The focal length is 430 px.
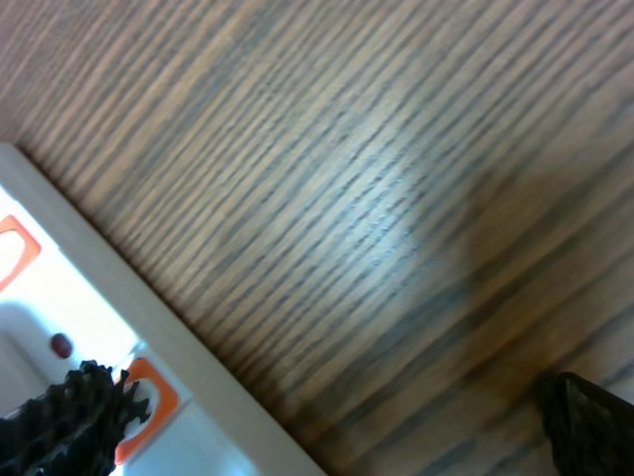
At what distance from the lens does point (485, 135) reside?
99 millimetres

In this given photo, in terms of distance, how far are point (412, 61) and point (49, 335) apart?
113 mm

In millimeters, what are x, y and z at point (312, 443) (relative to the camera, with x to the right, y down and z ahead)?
(-1, 55, 116)

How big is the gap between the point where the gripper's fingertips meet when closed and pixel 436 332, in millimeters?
28

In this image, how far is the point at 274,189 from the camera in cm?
11.6

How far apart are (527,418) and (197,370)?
82 millimetres

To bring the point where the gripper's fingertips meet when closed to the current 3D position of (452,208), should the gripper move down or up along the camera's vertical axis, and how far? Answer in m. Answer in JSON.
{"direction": "up", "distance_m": 0.041}

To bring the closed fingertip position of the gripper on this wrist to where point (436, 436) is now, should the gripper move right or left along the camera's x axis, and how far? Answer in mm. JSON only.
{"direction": "right", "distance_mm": 24}

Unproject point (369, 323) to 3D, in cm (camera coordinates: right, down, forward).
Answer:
(1.3, 2.2, 10.9)

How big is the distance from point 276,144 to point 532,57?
66 mm

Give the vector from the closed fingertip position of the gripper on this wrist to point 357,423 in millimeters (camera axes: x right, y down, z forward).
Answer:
(5, 14, 17)

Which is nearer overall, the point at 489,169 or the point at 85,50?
the point at 489,169

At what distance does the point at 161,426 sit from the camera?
10.4 centimetres

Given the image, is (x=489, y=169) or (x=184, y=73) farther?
(x=184, y=73)

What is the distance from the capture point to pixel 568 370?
0.095 meters

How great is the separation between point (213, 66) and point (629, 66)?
10.3 centimetres

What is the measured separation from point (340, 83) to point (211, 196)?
0.154ft

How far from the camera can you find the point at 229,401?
0.111 m

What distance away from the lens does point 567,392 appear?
85 mm

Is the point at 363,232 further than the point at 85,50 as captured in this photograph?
No

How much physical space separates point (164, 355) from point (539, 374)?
9.1 cm

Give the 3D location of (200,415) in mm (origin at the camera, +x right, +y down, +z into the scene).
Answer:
(-28, 42, 103)

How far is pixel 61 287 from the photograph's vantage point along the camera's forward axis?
0.370 ft

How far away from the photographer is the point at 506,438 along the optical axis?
0.327 ft

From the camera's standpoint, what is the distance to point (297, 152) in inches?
4.48
